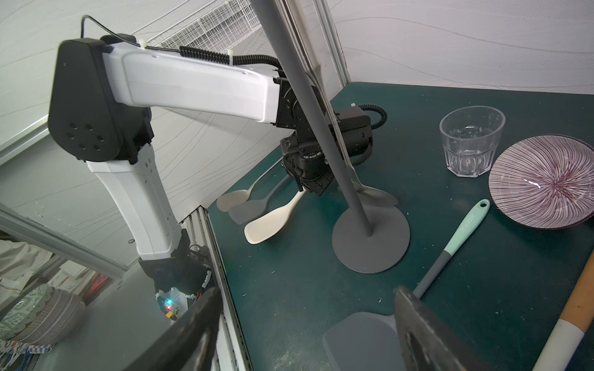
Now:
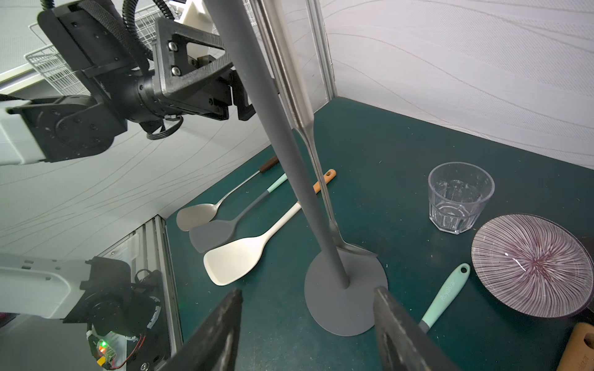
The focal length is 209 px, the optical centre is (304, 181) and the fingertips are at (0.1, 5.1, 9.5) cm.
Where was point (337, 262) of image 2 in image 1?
[361, 215]
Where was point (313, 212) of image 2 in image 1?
[330, 151]
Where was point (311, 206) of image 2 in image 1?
[327, 144]
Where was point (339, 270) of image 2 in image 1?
[363, 222]
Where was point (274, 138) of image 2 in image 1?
[291, 75]
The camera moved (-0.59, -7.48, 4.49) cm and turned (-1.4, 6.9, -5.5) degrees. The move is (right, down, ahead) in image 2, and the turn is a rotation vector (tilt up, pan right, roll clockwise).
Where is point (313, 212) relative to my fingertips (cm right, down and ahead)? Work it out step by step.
In image 1: (330, 151)
Lens distortion: small, but non-square pixels can throw off triangulation
Estimated depth ≈ 21.7 cm
Right of the camera ≈ 1.0 cm
Down from the camera ≈ 3.0 cm
From the fingertips = (right, down, depth) - fingertips = (1.0, 3.0, 21.7) - (0.1, 5.1, 9.5) = (0.9, -2.1, 12.2) cm
Is that point where the fingertips would close? no
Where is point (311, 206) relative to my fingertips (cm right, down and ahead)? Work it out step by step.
In image 1: (327, 144)
Lens distortion: small
Without the rotation = (327, 144) rotated by (1.4, -6.9, 5.5) degrees = (305, 140)
Disparity in y = 140 - 206 = -66 px
Pixels from centre = 140 - 181 = -41 px
Depth = (focal length · move down - pixels from centre · move ahead) / disparity = (209 · (-7.48) - (-41) · 4.49) / (-66) = (-1563.32 - (-184.09)) / (-66) = -1379.23 / (-66) = 20.9 cm
Right of the camera = (x - centre x) · depth / focal length = (311 - 304) · 20.9 / 209 = 0.7 cm
Down from the camera = (y - centre y) · depth / focal length = (206 - 181) · 20.9 / 209 = 2.5 cm
From the fingertips = (right, down, depth) - fingertips = (0.7, 2.5, 20.9) - (0.1, 5.1, 9.5) = (0.6, -2.6, 11.4) cm
Is that point where the fingertips would close? no
